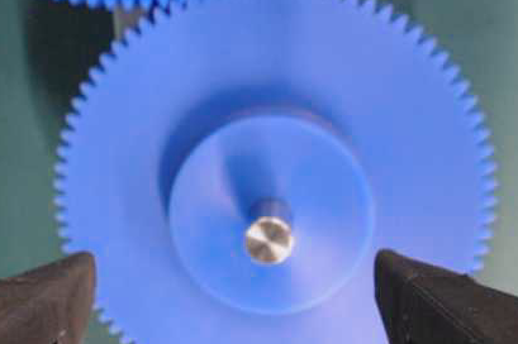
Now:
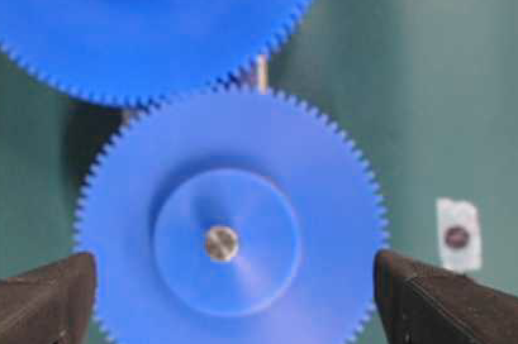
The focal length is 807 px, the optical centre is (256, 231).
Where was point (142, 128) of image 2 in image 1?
[144, 46]
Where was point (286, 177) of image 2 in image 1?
[355, 121]
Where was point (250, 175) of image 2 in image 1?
[305, 125]
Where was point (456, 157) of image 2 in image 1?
out of view
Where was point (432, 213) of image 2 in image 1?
out of view
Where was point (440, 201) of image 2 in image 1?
out of view
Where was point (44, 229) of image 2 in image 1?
[12, 152]
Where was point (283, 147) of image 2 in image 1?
[351, 77]
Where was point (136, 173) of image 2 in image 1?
[137, 113]
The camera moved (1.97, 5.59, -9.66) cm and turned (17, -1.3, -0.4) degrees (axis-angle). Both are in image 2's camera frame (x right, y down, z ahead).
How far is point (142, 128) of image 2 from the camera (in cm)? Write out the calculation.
Same point in image 1: (144, 46)
Lens distortion: small
Corrected for the turn = (144, 46) rotated by (-17, 1.3, 0.4) degrees = (166, 288)
Parallax in y = 288 - 128 = 160 px
Pixels from centre = 288 - 231 = 57 px
Depth = (focal length * move down - pixels from centre * move ahead) / parallax = (807 * 5.59 - 57 * (-9.66)) / 160 = (4511.13 - (-550.62)) / 160 = 5061.75 / 160 = 31.6 cm
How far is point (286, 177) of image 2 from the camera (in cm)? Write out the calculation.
Same point in image 1: (355, 121)
Lens distortion: small
Corrected for the turn = (355, 121) rotated by (-17, 1.3, 0.4) degrees = (374, 363)
Parallax in y = 363 - 177 = 186 px
Pixels from centre = 363 - 231 = 132 px
Depth = (focal length * move down - pixels from centre * move ahead) / parallax = (807 * 5.59 - 132 * (-9.66)) / 186 = (4511.13 - (-1275.12)) / 186 = 5786.25 / 186 = 31.1 cm
